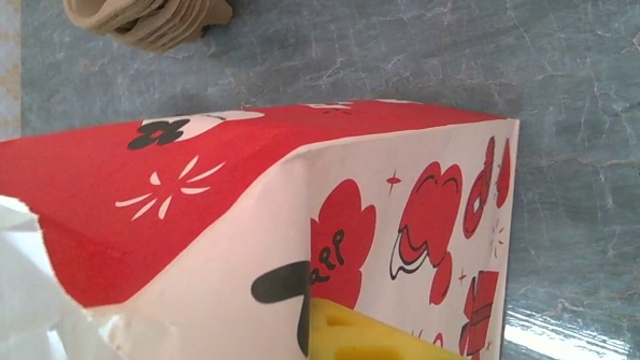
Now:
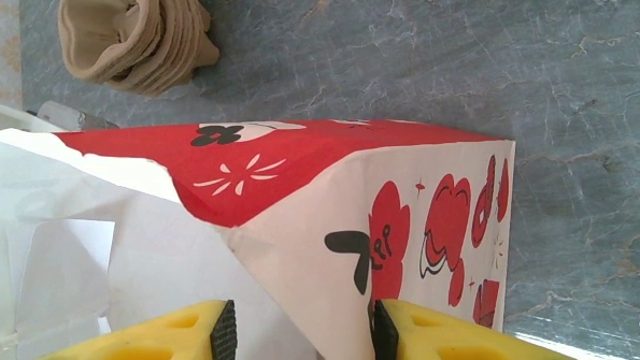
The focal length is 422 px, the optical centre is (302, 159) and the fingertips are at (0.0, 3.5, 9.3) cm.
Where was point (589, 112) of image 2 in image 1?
[633, 115]
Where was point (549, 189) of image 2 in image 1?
[575, 193]
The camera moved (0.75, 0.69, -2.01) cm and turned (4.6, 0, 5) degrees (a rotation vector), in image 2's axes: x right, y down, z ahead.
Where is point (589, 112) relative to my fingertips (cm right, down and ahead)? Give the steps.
In image 1: (633, 115)
Lens distortion: small
Without the rotation = (633, 115) rotated by (-4.6, 0, -5) degrees = (627, 121)
Disparity in x = 627 - 589 = 38 px
Pixels from centre = 627 - 302 = 325 px
Depth = (focal length * move right - pixels from centre * move ahead) / disparity = (422 * 0.75 - 325 * (-2.01)) / 38 = (316.5 - (-653.25)) / 38 = 969.75 / 38 = 25.5 cm
Right of the camera ≈ 17.6 cm
Down from the camera ≈ -2.9 cm
From the fingertips = (right, down, depth) - fingertips = (17.6, -2.9, 25.5) - (0.0, 3.5, 9.3) = (17.6, -6.4, 16.2) cm
Is that point where the fingertips would close? no
